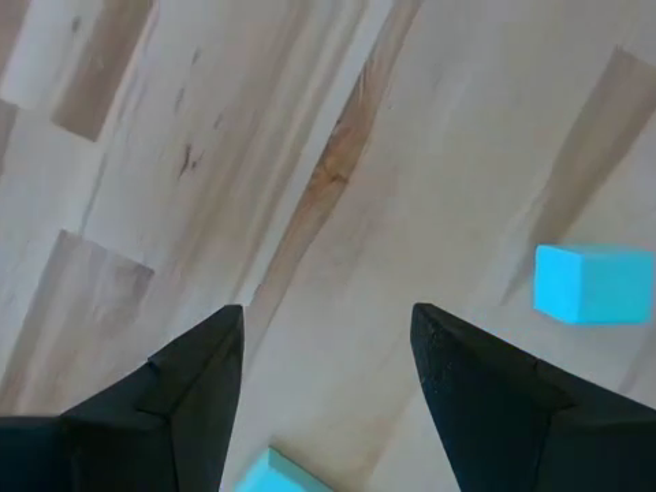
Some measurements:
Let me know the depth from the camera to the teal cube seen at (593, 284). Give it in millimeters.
179 millimeters
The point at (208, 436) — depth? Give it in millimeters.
73 millimeters
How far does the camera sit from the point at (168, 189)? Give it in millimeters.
186 millimeters
